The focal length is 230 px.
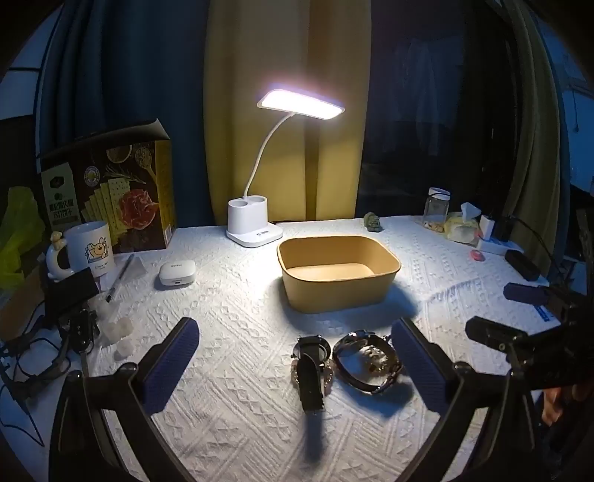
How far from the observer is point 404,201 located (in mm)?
675

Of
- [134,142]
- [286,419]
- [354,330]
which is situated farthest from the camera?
[134,142]

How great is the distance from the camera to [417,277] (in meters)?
0.355

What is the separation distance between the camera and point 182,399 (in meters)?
0.160

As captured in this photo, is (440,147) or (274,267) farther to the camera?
(440,147)

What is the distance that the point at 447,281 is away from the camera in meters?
0.346

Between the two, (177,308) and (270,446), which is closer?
(270,446)

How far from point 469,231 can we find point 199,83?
2.432 ft

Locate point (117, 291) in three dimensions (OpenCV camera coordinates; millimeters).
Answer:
(-275, 60, 273)

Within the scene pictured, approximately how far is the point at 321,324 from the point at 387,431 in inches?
5.91

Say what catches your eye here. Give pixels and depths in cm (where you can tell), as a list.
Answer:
- jar (436, 209): 52.9 cm
- white textured tablecloth (237, 333): 24.5 cm
- tan open box (337, 272): 35.7 cm
- metal-band watch (368, 362)
- lit white desk lamp (256, 225): 46.9 cm
- snack carton (111, 185): 30.5 cm

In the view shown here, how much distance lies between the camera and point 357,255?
0.375 meters

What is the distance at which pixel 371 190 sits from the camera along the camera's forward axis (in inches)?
24.97

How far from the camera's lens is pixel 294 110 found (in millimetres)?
290

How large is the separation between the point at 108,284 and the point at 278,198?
1.333ft

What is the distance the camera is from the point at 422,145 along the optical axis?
0.624m

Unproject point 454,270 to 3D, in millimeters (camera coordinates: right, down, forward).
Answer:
(325, 34, 377)

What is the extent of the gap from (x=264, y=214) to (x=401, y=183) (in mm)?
471
